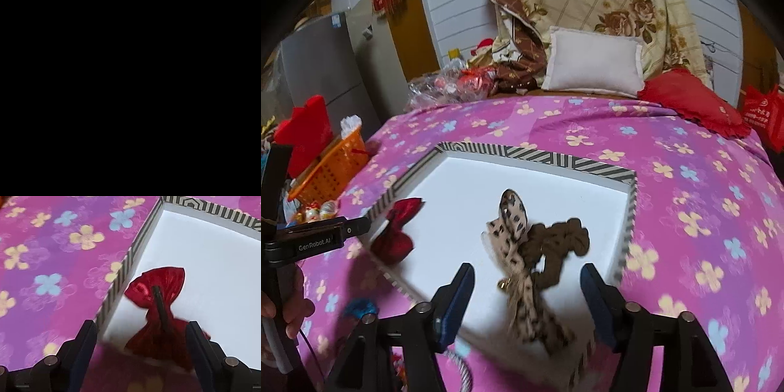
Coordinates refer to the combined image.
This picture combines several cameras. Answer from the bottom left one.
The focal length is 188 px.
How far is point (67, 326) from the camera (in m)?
0.18
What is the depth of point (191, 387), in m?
0.15
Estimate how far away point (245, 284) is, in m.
0.21
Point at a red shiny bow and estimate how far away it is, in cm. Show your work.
Pixel: (158, 312)
Edge pixels: (151, 269), (159, 360)
Size in pixels = √((159 - 151)² + (360 - 269)²) = 91 px
Real size ≈ 9.1 cm
Distance = focal length × real size / size in pixels = 188 × 9.1 / 91 = 18.8 cm
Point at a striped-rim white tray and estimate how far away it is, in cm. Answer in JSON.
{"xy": [233, 218], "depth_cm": 24.3}
